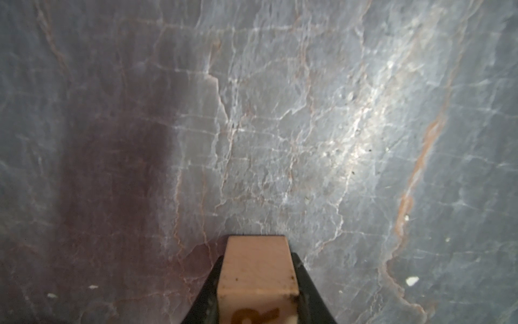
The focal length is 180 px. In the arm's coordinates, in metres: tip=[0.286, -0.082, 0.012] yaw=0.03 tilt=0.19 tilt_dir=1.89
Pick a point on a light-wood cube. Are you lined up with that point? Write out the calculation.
Light-wood cube: at (258, 286)
Going straight down, the gripper lands at: (257, 263)
Gap right in the picture ~ 0.001 m
Gap up in the picture ~ 0.013 m (as if seen from straight overhead; perspective puts the point's pixel below the landing spot)
Picture right, in the arm's axes = (cos(yaw), sin(yaw)) = (cos(0.03), sin(0.03)) = (1.000, 0.030)
Picture up, in the arm's axes = (-sin(yaw), cos(yaw)) = (-0.030, 1.000)
Move = gap right * picture right + gap up * picture up = 0.001 * (1.000, 0.030) + 0.013 * (-0.030, 1.000) = (0.001, 0.013) m
New position = tip + move = (0.286, -0.082) + (0.001, 0.013) = (0.287, -0.069) m
Distance to move = sqrt(0.001**2 + 0.013**2) = 0.013 m
Lined up (within 0.02 m)? 0.013 < 0.02, so yes
